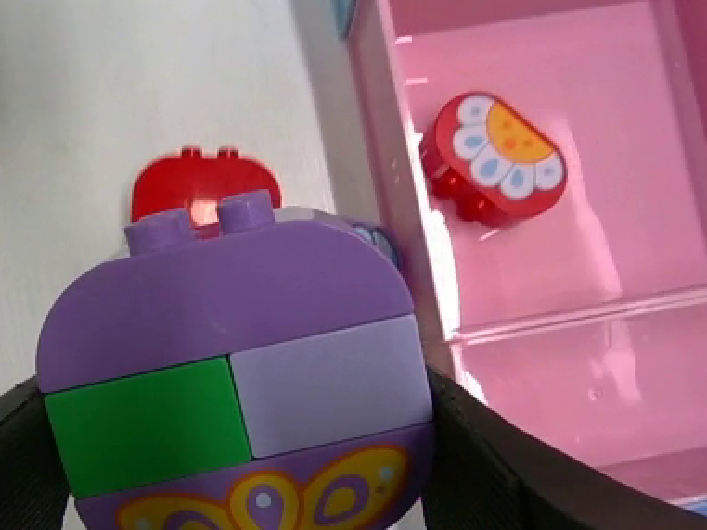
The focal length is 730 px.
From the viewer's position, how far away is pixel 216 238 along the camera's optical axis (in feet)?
0.380

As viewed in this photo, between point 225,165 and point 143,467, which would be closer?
point 143,467

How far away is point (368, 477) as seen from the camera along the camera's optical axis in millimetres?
123

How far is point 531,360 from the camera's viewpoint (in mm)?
347

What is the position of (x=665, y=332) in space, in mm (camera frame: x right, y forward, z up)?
(146, 357, -32)

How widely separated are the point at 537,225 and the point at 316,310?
25.7cm

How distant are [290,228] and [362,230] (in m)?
0.187

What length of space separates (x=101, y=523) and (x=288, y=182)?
24.2 centimetres

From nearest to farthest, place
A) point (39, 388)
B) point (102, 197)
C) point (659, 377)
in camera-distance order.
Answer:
point (39, 388) < point (102, 197) < point (659, 377)

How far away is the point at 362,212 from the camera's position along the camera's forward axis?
1.144ft

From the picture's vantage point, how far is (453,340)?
27.0 centimetres

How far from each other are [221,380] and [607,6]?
329mm

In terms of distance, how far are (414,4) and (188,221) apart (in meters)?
0.239

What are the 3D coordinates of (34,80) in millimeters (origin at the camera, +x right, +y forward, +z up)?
(-152, 335, 88)

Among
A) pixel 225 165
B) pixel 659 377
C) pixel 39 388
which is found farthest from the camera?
pixel 659 377

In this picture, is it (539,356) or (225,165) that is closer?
(225,165)

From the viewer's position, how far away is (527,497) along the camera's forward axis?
3.34 inches

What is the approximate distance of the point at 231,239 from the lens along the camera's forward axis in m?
0.115

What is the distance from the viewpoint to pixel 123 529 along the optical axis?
0.119 metres

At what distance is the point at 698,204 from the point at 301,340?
30.6 centimetres

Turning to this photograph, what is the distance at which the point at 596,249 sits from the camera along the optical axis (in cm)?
35.8

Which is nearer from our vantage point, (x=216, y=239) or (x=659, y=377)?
(x=216, y=239)

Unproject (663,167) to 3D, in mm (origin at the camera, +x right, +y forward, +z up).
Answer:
(148, 368, 46)
